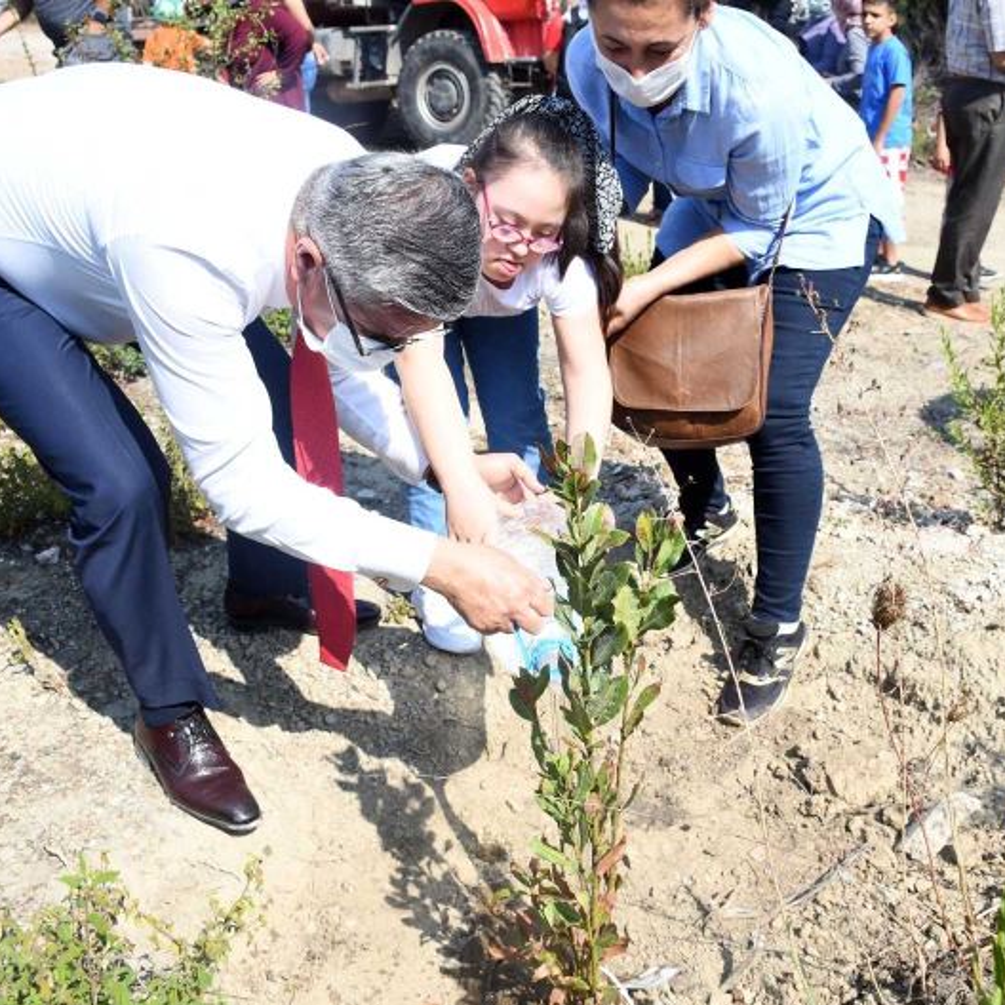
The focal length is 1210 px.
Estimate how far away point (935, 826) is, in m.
2.680
